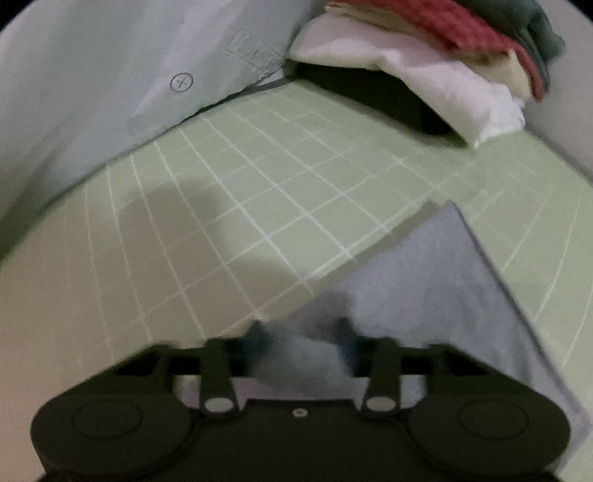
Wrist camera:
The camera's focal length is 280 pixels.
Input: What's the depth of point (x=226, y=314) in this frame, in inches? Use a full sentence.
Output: Measured from the camera, point (x=226, y=314) is 6.7 in away.
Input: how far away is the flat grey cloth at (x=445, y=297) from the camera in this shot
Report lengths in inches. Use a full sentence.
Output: The depth of the flat grey cloth at (x=445, y=297) is 6.4 in.
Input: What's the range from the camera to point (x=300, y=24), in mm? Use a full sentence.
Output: Point (x=300, y=24) has a depth from the camera of 308 mm.
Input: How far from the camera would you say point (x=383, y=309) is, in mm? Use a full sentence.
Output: The distance between the lens and point (x=383, y=309) is 162 mm.
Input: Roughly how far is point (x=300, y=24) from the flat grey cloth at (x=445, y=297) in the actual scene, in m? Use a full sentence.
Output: The estimated distance from the flat grey cloth at (x=445, y=297) to point (x=300, y=24) is 0.418 m.
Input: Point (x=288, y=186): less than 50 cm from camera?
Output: yep
